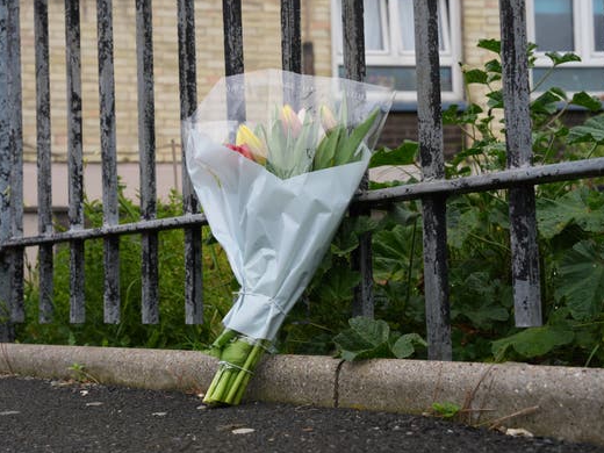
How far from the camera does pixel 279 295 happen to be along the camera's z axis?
6.90 feet

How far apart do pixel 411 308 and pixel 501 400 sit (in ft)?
2.27

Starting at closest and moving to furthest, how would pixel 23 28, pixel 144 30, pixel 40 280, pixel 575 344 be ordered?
1. pixel 575 344
2. pixel 144 30
3. pixel 40 280
4. pixel 23 28

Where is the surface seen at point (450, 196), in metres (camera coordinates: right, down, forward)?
(0.33, -0.07, 2.14)

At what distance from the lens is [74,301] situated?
3078mm

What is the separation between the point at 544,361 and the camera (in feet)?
6.78

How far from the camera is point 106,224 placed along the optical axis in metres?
2.94

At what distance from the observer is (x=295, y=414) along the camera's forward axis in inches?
78.2

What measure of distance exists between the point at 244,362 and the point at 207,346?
0.58m

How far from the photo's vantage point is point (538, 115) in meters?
2.62

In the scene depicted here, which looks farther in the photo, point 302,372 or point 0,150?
point 0,150

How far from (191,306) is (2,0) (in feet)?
5.80

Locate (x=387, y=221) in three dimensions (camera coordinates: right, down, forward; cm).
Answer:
(20, -1, 218)

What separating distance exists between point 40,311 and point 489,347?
1.75 metres

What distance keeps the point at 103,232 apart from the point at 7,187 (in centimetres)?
87

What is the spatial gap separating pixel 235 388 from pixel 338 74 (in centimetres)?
852

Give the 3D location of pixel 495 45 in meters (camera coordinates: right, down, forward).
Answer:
(0.48, -0.45, 2.34)

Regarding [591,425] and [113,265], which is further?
[113,265]

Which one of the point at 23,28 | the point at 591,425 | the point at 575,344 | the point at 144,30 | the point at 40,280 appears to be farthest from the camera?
the point at 23,28

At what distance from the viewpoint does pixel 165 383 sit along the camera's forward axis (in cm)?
244

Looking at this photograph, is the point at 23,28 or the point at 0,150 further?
the point at 23,28

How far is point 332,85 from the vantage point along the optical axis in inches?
88.7

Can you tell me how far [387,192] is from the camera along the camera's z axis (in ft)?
6.91
